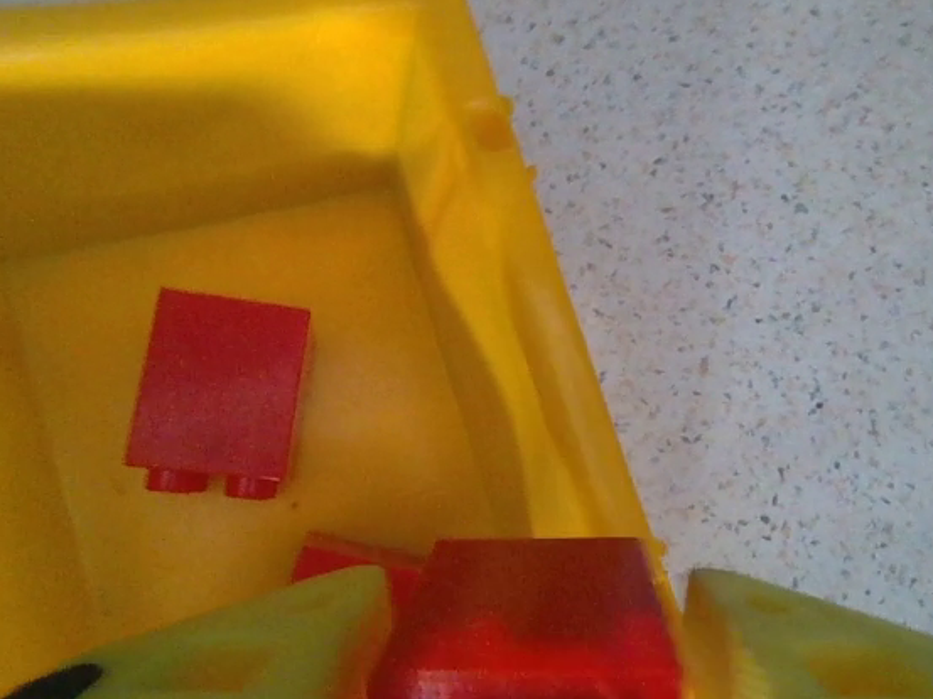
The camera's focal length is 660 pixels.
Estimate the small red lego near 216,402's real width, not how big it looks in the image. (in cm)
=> Maybe 3.1 cm.
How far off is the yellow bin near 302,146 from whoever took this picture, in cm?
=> Looks like 14.9 cm.
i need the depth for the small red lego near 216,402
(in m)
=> It's about 0.139 m away.
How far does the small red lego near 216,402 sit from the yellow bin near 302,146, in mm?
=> Roughly 60 mm.
